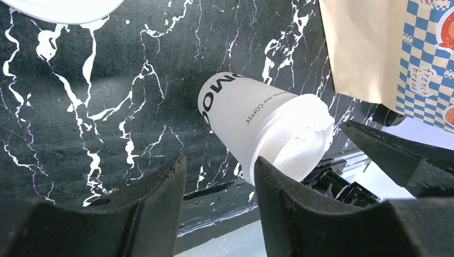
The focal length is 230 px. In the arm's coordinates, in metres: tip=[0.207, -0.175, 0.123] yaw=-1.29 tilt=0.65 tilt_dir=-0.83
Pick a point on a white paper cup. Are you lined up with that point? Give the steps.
White paper cup: pixel (270, 123)
Spot straight below the gripper: (157, 95)
Offset right in the image ≈ 0.043 m
Offset up in the image ≈ 0.012 m (measured parallel to the ground, though from here the point appears below the landing spot)
Image right, in the arm's axes = (cos(yaw), sin(yaw)) = (cos(-1.29), sin(-1.29)) = (0.277, -0.961)
Image up, in the arm's axes = (-sin(yaw), cos(yaw)) = (0.961, 0.277)
Move = offset right * image right + offset up * image up = 0.043 * (0.277, -0.961) + 0.012 * (0.961, 0.277) = (0.023, -0.038) m
Goal = tip + move = (0.207, -0.175) + (0.023, -0.038) = (0.230, -0.213) m
Distance to move = sqrt(0.023^2 + (-0.038)^2) = 0.044 m
Lined up (within 0.02 m)? 0.044 >= 0.02, so no
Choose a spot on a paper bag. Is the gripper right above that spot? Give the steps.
Paper bag: pixel (390, 37)
Spot straight below the gripper: (157, 95)
Offset right in the image ≈ 0.248 m
Offset up in the image ≈ 0.040 m
Image right, in the arm's axes = (cos(yaw), sin(yaw)) = (cos(-1.29), sin(-1.29)) = (0.277, -0.961)
Image up, in the arm's axes = (-sin(yaw), cos(yaw)) = (0.961, 0.277)
Move = offset right * image right + offset up * image up = 0.248 * (0.277, -0.961) + 0.040 * (0.961, 0.277) = (0.107, -0.227) m
Goal = tip + move = (0.207, -0.175) + (0.107, -0.227) = (0.314, -0.402) m
Distance to move = sqrt(0.107^2 + (-0.227)^2) = 0.251 m
Lined up (within 0.02 m)? 0.251 >= 0.02, so no
